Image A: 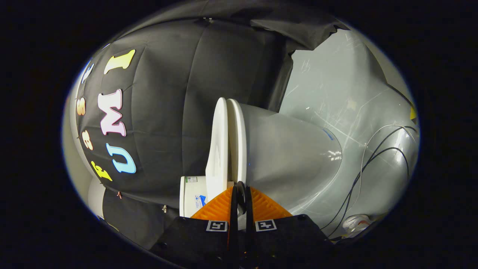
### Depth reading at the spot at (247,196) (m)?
0.114 m

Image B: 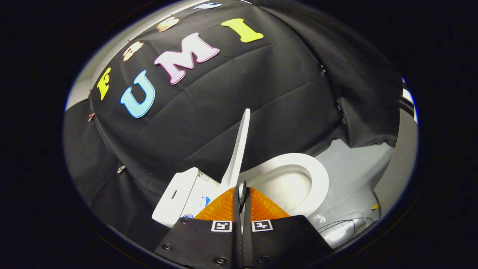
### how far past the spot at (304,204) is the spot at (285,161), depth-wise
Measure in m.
0.189 m

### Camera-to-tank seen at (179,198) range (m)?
0.386 m

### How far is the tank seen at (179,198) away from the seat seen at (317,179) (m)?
0.524 m

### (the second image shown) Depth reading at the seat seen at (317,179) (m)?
0.347 m

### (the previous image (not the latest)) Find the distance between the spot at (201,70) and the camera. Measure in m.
0.527 m

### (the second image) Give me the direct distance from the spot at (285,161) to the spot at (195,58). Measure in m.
0.801 m

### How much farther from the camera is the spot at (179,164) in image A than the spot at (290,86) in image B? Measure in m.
0.144 m

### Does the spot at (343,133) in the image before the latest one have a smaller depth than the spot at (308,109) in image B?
yep

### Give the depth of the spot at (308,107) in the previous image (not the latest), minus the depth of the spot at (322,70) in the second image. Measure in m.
-0.127 m

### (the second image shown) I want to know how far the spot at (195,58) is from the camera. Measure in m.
0.535 m

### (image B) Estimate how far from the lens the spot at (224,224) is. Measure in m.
0.062 m

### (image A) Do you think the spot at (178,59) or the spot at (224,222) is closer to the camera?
the spot at (224,222)

